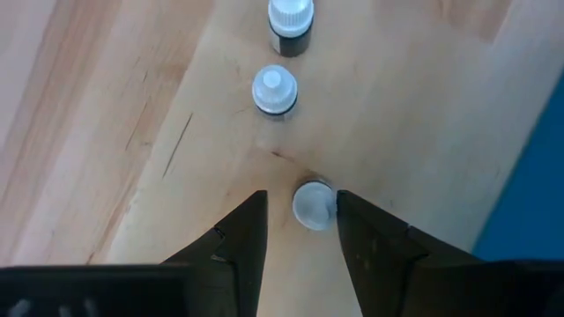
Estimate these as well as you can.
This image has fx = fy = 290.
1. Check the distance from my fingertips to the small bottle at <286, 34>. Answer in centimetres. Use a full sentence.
The small bottle at <286, 34> lies roughly 6.8 centimetres from the fingertips.
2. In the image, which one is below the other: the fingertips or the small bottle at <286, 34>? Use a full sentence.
In the image, the fingertips are below the small bottle at <286, 34>.
